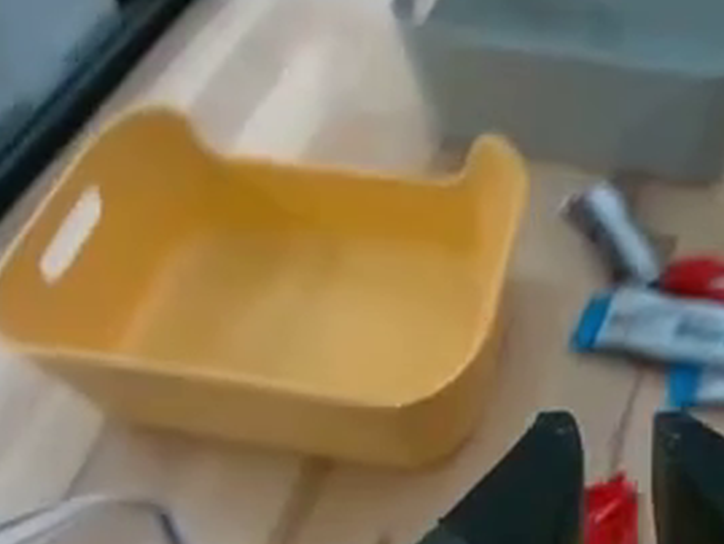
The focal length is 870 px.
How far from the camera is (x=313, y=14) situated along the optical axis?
0.603 meters

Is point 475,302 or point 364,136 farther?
point 364,136

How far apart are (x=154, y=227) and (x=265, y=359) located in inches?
3.64

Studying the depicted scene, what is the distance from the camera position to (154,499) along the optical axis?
393 mm

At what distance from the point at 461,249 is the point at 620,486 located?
0.145 metres

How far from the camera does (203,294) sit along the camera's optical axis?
45.8cm

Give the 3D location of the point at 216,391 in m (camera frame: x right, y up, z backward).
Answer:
(-0.053, -0.045, -0.342)

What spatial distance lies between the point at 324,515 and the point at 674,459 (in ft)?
0.986

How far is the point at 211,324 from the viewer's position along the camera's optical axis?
445 mm

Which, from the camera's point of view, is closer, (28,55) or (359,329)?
(359,329)

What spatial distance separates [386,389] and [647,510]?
12.8 cm

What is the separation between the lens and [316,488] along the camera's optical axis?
0.381 metres

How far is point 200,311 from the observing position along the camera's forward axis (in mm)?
452

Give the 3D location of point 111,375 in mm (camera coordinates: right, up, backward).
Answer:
(-93, -40, -356)

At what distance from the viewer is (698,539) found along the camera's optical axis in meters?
0.079

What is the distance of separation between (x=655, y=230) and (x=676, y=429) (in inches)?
14.13

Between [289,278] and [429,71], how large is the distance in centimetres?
13.0

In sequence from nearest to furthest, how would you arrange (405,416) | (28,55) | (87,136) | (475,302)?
(405,416)
(475,302)
(87,136)
(28,55)

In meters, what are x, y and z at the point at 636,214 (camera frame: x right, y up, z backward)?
(0.143, 0.031, -0.442)

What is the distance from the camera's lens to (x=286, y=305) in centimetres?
44.3

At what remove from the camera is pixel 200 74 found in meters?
0.581

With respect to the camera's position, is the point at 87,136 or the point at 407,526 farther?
the point at 87,136

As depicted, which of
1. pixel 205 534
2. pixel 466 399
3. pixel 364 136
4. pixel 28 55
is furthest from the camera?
pixel 28 55
